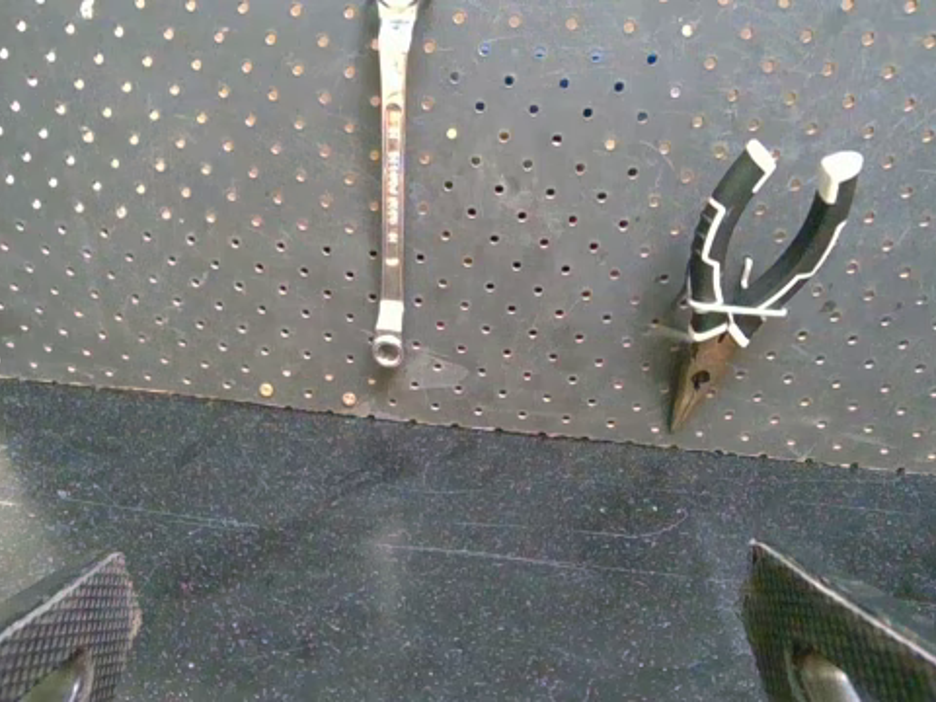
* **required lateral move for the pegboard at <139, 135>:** left
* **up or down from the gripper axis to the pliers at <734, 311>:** down
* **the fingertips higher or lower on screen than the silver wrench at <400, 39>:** lower
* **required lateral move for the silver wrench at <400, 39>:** left
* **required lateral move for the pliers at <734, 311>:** right
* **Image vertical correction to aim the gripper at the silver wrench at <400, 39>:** up
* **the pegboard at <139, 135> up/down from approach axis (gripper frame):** up 28 mm
